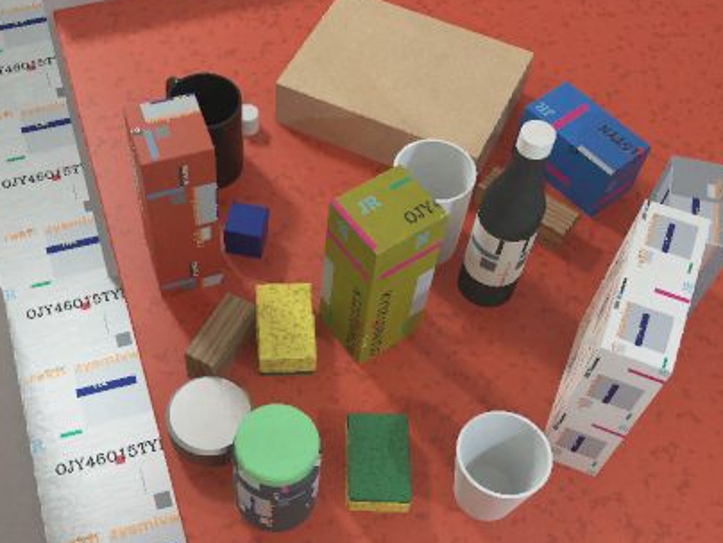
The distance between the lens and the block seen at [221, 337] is 0.93 m.
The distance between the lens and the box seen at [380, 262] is 0.84 m.
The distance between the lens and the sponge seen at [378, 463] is 0.89 m.
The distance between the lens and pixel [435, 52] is 1.16 m.
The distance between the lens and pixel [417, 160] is 1.04 m.
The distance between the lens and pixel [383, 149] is 1.12 m.
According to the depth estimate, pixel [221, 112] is 1.10 m from the camera.
